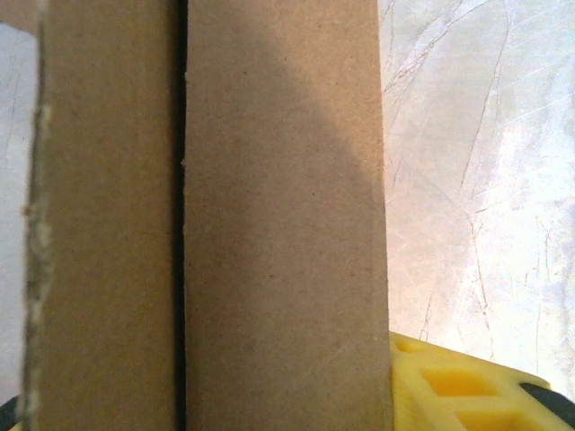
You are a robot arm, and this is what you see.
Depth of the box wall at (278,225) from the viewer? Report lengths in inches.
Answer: approximately 2.5 inches
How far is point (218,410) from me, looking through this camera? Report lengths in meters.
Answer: approximately 0.063 meters
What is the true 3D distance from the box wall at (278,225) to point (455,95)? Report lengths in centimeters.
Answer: approximately 19.2 centimeters
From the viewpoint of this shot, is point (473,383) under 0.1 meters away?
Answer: yes
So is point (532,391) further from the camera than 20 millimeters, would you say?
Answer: yes
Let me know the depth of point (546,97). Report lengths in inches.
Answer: approximately 8.0 inches
